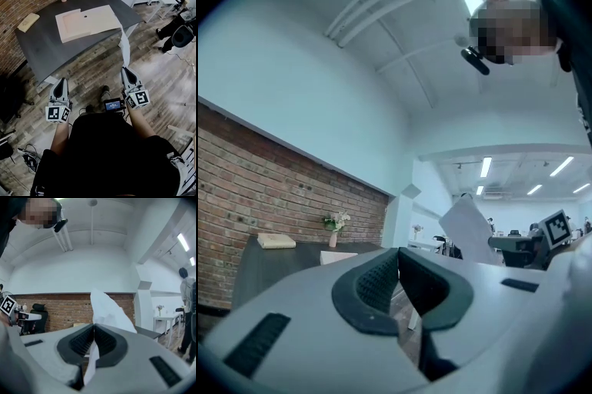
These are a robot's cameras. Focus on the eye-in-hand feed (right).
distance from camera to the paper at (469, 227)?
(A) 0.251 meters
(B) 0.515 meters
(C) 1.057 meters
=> (A)
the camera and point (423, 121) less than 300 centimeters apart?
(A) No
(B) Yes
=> (B)
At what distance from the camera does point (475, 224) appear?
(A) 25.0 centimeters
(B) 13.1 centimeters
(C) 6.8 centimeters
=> (A)
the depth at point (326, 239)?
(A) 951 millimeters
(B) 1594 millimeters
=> (A)
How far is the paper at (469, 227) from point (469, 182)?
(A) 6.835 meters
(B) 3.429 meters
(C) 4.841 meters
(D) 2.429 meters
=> (C)
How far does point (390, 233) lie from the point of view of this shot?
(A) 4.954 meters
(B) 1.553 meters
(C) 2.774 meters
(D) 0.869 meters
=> (B)
